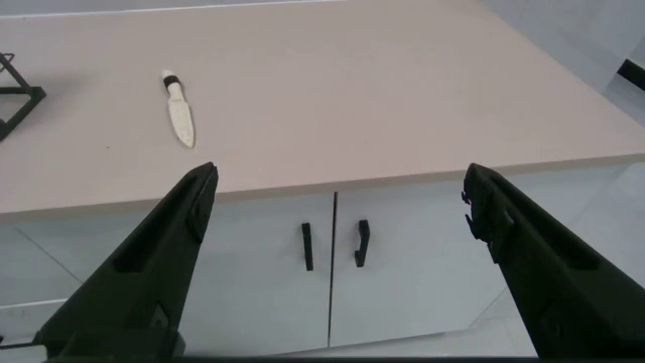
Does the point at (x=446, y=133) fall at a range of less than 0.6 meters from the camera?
yes
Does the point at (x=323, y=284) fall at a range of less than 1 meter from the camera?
yes
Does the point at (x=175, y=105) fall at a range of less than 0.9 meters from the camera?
yes
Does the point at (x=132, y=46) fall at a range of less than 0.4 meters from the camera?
no
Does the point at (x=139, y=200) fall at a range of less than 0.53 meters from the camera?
yes
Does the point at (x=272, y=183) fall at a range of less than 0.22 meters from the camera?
no
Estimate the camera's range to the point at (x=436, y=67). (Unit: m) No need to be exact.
0.54 meters
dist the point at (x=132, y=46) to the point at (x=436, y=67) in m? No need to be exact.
0.53 meters
